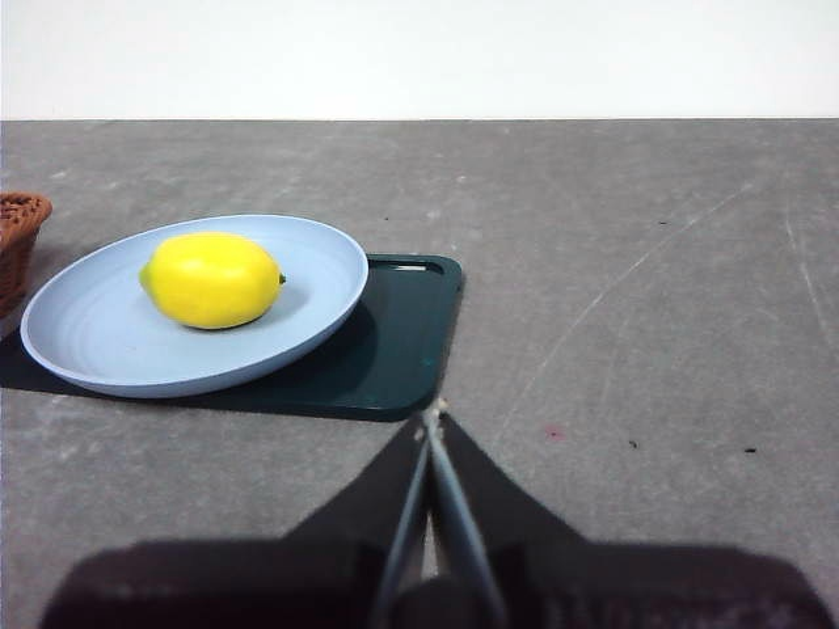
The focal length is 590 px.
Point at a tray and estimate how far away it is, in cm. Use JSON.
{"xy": [387, 346], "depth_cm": 34.8}
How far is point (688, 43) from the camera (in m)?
0.65
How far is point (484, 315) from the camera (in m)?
0.38
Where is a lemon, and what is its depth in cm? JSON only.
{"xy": [211, 281], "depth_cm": 33.2}
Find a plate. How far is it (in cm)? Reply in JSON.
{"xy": [79, 343], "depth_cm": 34.3}
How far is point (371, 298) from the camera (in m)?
0.39
